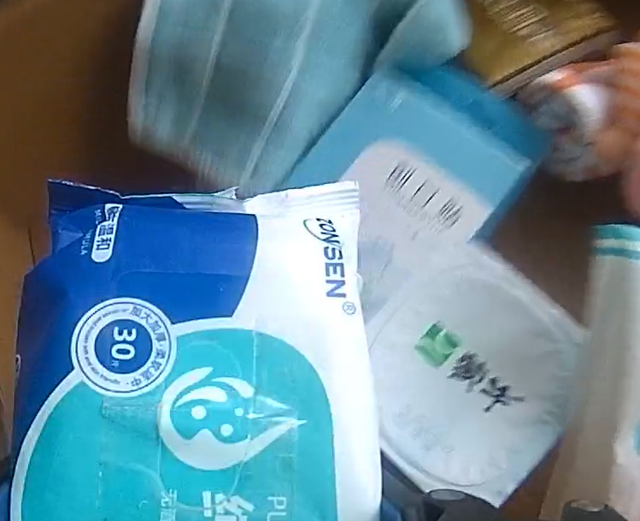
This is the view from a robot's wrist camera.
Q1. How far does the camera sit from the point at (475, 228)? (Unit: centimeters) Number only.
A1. 21.9

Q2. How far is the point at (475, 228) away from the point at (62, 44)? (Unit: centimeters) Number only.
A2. 18.0

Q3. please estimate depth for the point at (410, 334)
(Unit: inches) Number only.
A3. 8.1

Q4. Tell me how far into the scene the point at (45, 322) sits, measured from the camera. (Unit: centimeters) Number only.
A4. 11.4

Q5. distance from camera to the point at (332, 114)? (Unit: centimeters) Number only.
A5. 25.6

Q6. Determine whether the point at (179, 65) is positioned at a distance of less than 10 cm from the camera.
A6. no

